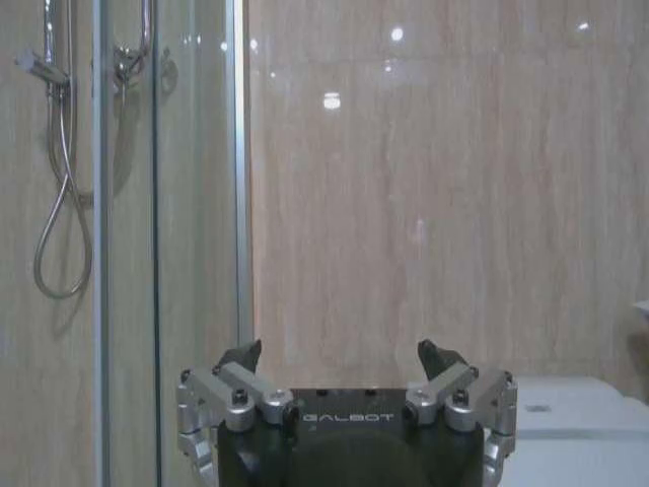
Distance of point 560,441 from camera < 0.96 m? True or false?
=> true
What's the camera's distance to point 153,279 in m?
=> roughly 0.466 m
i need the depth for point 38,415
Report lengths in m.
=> roughly 0.844 m
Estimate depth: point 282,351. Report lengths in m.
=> roughly 0.826 m
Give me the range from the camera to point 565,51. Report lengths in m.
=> roughly 0.810 m
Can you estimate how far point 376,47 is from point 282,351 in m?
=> roughly 0.636 m
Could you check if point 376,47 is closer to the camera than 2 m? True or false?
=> true
